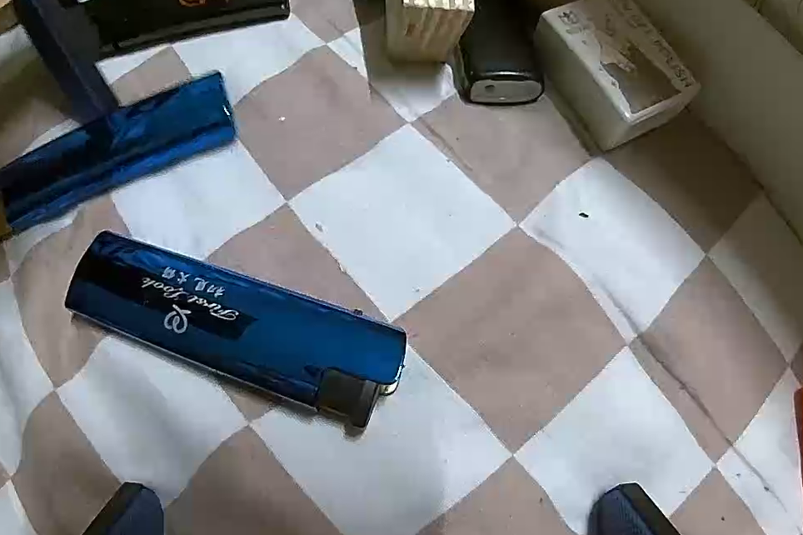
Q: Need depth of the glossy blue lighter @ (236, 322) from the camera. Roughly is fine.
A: 0.11 metres
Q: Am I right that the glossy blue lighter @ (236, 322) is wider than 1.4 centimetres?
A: yes
